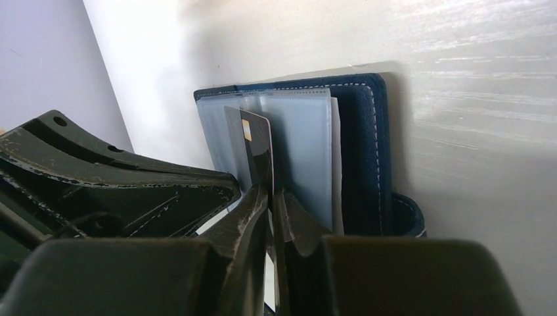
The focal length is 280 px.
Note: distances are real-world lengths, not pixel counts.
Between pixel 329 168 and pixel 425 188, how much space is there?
0.113ft

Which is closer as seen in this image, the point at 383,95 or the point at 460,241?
the point at 460,241

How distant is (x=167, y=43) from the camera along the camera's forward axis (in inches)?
9.63

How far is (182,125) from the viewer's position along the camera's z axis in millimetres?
286

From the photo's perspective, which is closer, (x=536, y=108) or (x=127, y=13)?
(x=536, y=108)

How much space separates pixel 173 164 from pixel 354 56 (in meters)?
0.13

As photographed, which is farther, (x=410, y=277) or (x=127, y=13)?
(x=127, y=13)

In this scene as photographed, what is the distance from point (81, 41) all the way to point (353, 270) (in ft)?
2.20

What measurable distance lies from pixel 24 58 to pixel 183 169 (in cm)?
52.8

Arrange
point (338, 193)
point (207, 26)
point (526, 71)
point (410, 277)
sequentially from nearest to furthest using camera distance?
point (410, 277) → point (526, 71) → point (338, 193) → point (207, 26)

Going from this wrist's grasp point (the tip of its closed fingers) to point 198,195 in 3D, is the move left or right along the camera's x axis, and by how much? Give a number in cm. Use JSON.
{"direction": "left", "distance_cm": 4.5}

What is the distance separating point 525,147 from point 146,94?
38.2cm

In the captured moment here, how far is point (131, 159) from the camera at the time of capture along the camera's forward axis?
0.17 m

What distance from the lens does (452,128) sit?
0.277ft

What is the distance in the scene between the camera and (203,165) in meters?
0.28

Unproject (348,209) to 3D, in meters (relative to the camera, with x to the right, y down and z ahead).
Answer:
(0.030, 0.022, 0.116)

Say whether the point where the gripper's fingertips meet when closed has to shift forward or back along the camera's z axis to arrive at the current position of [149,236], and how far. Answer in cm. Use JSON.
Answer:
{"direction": "forward", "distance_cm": 2.1}

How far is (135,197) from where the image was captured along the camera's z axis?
15.9 centimetres

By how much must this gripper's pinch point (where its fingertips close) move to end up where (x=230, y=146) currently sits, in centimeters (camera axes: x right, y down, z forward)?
(-2.7, -2.5, 3.2)

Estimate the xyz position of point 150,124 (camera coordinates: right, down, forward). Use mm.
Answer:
(-177, -45, 399)

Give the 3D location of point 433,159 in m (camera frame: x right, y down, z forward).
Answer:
(0.052, 0.001, 0.092)

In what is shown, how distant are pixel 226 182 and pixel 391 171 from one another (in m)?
0.11

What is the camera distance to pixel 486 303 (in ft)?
0.10

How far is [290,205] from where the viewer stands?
108 millimetres

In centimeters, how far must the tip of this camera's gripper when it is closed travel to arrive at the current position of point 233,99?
5.8

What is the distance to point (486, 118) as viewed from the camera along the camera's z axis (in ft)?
0.25

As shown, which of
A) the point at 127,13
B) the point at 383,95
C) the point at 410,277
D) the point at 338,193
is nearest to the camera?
the point at 410,277
